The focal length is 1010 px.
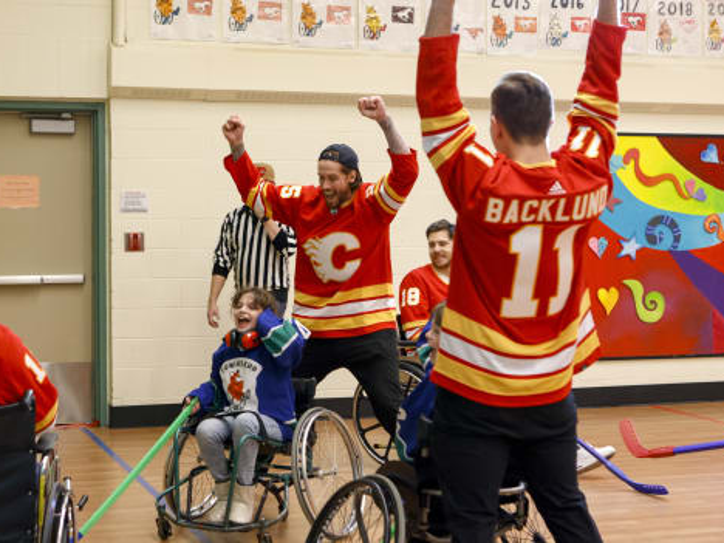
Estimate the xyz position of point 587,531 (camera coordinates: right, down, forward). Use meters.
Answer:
(0.46, 0.53, 2.08)

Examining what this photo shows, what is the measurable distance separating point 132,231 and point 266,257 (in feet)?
3.31

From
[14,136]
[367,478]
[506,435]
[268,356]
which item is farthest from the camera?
[14,136]

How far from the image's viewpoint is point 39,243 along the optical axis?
5.88 meters

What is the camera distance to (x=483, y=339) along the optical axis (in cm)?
203

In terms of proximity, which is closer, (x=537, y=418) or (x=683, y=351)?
(x=537, y=418)

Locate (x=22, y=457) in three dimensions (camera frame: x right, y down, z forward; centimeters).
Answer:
(-74, 40, 216)

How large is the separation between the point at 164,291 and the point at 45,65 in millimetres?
1468

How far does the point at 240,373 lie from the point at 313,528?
1057 mm

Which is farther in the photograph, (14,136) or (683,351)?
(683,351)

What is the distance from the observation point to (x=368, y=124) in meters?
6.27

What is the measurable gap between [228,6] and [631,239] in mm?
3031

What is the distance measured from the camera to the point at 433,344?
8.69 ft

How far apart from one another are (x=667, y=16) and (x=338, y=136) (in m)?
2.39

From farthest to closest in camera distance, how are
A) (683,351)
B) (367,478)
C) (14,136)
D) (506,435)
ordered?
(683,351) → (14,136) → (367,478) → (506,435)

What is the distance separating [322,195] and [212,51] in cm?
245

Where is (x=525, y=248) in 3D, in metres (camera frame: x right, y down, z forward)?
(0.32, -0.05, 2.01)

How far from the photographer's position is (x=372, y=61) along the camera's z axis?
6.17 metres

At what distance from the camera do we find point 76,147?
593 cm

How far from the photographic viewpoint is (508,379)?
79.6 inches

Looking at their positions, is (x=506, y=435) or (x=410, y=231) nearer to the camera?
(x=506, y=435)

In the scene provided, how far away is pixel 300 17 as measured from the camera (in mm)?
6064

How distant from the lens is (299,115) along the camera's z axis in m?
6.14
